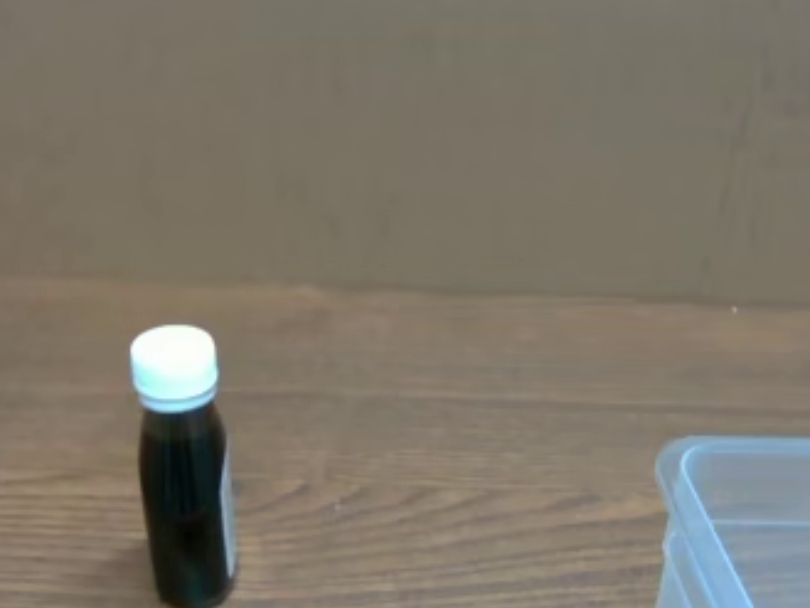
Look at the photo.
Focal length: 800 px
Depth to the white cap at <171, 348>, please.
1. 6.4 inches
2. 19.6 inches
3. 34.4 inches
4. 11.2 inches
4. 11.2 inches
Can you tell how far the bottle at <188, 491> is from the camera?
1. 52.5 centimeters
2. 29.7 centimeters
2. 29.7 centimeters
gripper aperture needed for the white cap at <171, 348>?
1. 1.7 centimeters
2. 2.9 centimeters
2. 2.9 centimeters
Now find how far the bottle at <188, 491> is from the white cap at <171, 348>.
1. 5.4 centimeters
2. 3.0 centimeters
1. 5.4 centimeters
